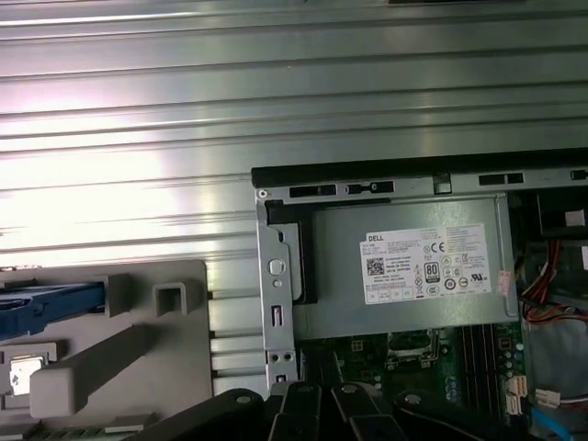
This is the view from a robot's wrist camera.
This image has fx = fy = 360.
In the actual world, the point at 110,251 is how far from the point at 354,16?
35.7 cm.
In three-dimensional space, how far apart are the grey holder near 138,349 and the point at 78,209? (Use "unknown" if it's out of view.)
15.7 cm.
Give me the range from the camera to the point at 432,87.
38.8 cm.
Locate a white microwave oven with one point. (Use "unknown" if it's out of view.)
unknown
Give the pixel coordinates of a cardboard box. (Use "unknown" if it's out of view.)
unknown
